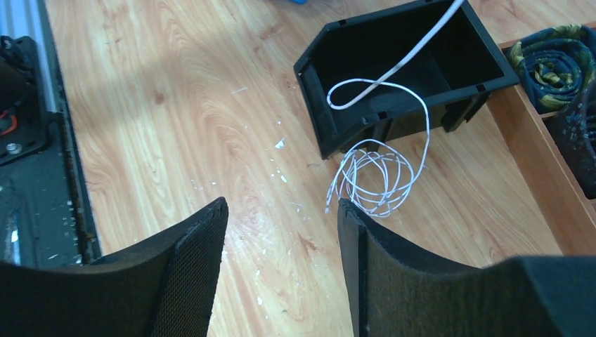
Point (329, 254) sits 301 mm from the camera.
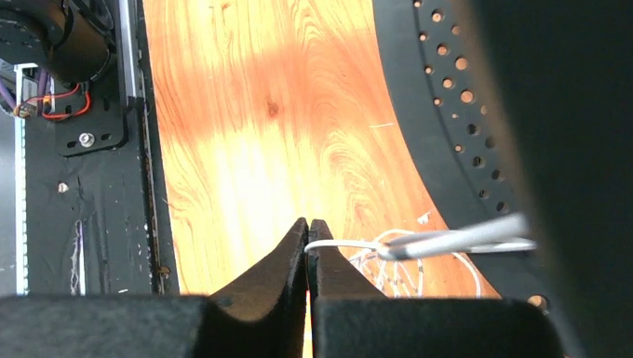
Point (401, 226) sits 350 mm from the camera.
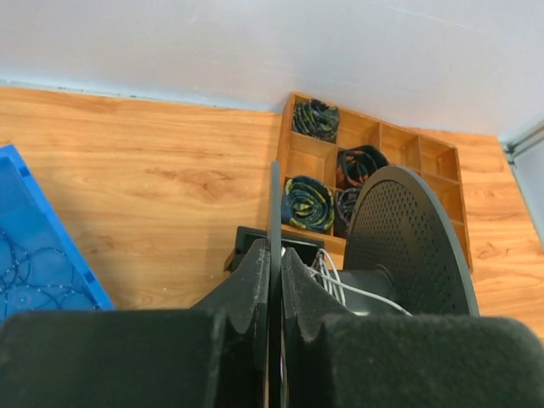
Point (468, 198) sits 729 mm from the camera.
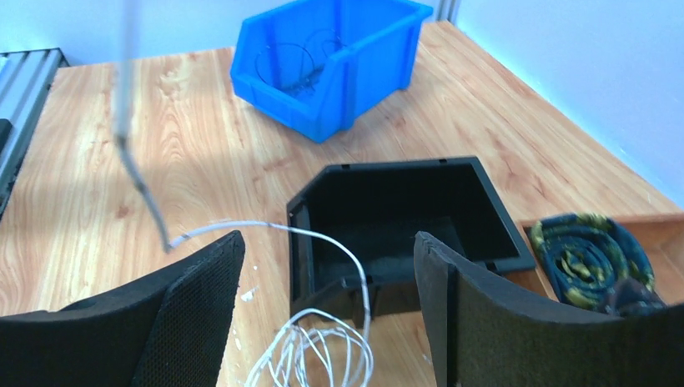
Point (113, 132) sits 465 mm from the camera.
